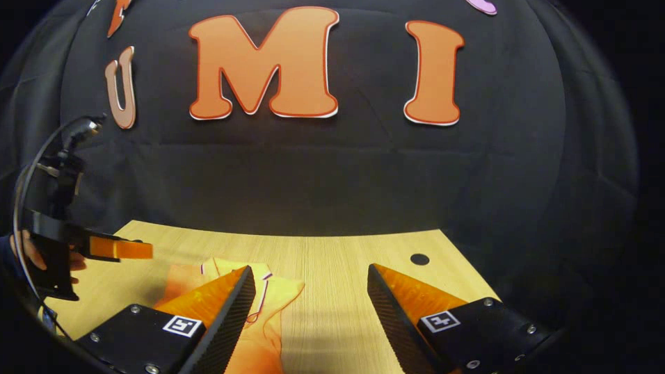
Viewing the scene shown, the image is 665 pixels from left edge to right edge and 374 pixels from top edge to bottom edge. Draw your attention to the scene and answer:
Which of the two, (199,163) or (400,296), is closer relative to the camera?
(400,296)

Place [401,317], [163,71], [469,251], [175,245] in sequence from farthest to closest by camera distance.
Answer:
[469,251], [175,245], [163,71], [401,317]

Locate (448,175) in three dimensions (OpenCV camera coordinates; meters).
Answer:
(0.322, -0.032, 0.562)

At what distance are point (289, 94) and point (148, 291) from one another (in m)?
0.592

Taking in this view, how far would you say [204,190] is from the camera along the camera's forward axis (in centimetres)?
53.7

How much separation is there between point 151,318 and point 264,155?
0.479m

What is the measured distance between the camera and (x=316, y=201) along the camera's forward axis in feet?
1.886

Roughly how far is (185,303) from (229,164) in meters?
0.476

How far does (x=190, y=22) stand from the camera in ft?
1.038

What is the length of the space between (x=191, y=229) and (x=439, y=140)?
0.770 meters

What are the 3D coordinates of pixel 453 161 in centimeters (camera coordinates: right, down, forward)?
(33.2, -7.2, 54.1)

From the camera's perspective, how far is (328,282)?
1.491 feet

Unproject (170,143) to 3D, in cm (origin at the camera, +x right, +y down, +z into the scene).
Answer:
(-42.0, -12.6, 46.3)

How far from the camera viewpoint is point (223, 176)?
52.0 cm

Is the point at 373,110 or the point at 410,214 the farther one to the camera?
the point at 410,214

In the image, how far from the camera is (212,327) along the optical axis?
6.9 centimetres

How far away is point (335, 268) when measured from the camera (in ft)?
1.647

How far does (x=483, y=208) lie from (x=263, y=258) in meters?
0.699

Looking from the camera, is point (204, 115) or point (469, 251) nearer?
point (204, 115)

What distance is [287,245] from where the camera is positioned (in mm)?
587

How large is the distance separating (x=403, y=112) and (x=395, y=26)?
0.242 m

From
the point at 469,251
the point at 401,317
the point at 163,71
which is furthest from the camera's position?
the point at 469,251

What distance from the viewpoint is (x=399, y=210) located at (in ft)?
1.997
